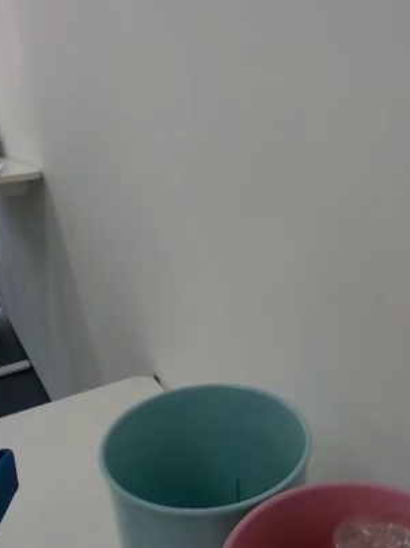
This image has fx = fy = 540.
### Tell me how far it is between pixel 264,381 and pixel 359,223. Use mm.
265 mm

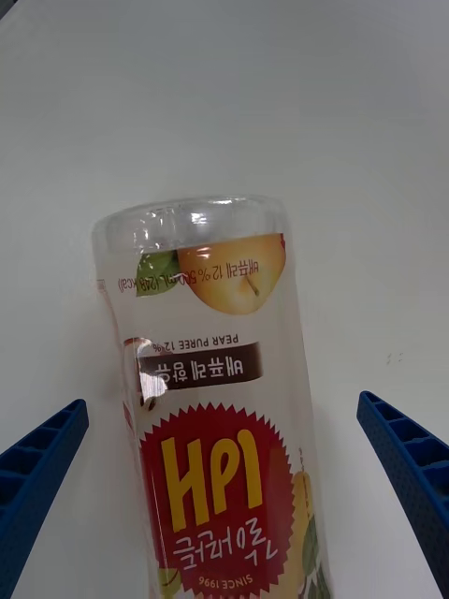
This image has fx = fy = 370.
### Tell me how far it is between pixel 169,175 and pixel 18,270. Use mm.
74 mm

